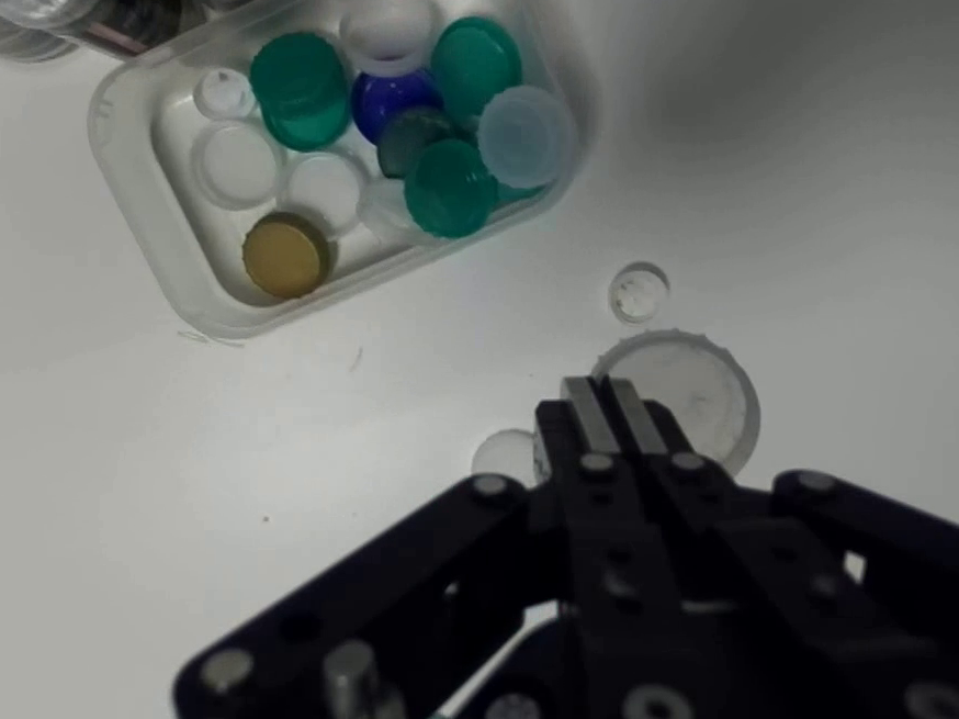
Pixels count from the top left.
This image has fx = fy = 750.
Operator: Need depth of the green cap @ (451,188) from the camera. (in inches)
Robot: The green cap @ (451,188) sits about 12.4 in away.
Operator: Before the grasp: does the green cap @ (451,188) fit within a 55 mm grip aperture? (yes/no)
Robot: yes
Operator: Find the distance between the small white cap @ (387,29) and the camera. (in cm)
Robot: It's about 32.7 cm away.
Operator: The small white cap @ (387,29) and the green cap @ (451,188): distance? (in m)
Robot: My estimate is 0.078 m.
